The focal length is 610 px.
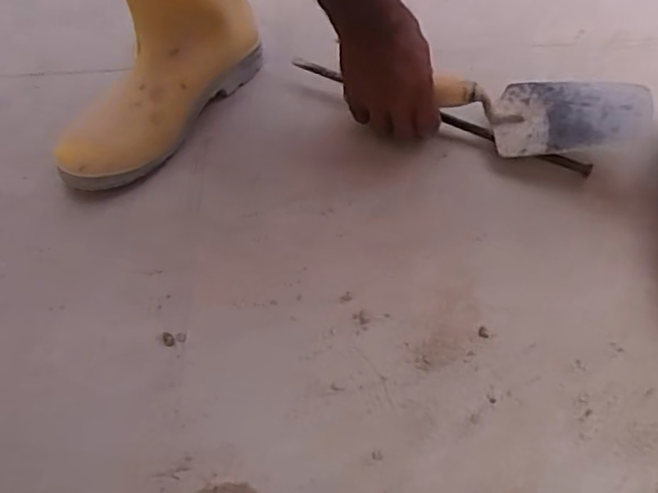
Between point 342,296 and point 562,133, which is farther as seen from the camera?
point 562,133

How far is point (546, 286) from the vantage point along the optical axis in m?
0.53

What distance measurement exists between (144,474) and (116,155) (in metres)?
0.29

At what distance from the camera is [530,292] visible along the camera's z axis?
0.53 meters

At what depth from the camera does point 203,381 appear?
0.49m

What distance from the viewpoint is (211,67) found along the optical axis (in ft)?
1.97

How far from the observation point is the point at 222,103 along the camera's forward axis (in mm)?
660

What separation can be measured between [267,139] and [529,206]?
0.888ft

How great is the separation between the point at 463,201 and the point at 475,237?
0.138 ft

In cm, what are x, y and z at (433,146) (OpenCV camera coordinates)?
(10.5, -10.1, 62.1)

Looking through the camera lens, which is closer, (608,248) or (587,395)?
(587,395)

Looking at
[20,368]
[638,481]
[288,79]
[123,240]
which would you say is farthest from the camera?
[288,79]

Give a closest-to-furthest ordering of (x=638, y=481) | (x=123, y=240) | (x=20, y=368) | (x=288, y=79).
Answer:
(x=638, y=481)
(x=20, y=368)
(x=123, y=240)
(x=288, y=79)

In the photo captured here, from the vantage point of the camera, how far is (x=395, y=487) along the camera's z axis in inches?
17.45

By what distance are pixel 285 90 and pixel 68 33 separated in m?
0.33

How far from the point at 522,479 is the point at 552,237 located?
0.727 ft

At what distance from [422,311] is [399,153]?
181mm

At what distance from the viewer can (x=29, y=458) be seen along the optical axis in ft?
1.53

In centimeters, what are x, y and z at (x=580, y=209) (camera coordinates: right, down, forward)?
(23.5, -3.5, 57.5)

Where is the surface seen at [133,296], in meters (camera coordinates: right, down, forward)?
(-0.175, 0.044, 0.535)

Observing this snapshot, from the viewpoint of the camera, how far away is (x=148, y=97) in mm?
585

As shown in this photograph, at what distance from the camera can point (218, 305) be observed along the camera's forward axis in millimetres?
528
